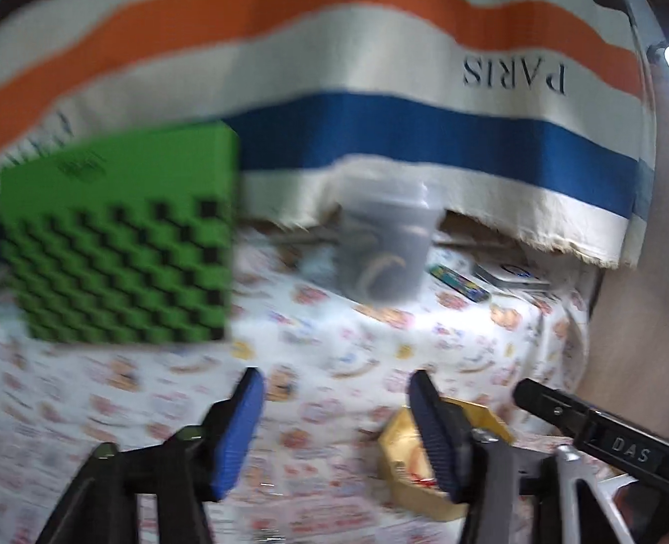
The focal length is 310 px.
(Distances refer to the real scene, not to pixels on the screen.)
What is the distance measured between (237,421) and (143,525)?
0.202 metres

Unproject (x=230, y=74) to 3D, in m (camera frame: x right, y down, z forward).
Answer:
(-0.096, -0.188, 0.233)

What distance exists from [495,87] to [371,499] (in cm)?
40.7

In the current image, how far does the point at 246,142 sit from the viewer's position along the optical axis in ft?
0.824

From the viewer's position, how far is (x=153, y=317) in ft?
0.533

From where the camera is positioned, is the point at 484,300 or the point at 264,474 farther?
the point at 484,300

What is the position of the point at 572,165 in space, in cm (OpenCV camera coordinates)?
(21.5, -10.2, 20.3)

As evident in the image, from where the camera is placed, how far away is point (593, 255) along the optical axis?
0.703ft

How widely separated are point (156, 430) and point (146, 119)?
0.931 feet

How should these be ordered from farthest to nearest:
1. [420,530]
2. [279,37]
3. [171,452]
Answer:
[279,37] > [420,530] > [171,452]

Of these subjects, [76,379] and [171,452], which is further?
[76,379]

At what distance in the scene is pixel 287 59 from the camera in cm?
20.8

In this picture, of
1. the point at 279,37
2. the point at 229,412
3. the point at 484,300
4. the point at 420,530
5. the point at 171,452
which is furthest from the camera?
the point at 484,300

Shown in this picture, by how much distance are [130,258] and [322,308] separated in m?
0.141

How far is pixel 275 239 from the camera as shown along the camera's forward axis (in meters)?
0.301

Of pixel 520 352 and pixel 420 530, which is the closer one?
pixel 420 530

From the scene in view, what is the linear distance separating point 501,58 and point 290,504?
460mm

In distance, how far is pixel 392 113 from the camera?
239 millimetres

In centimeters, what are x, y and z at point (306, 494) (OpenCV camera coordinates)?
(-2.4, 18.6, 20.7)

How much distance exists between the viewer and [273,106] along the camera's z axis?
22.9cm

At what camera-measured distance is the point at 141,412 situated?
0.205 metres

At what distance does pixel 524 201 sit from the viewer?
240 mm

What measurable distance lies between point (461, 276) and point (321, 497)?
0.257 meters
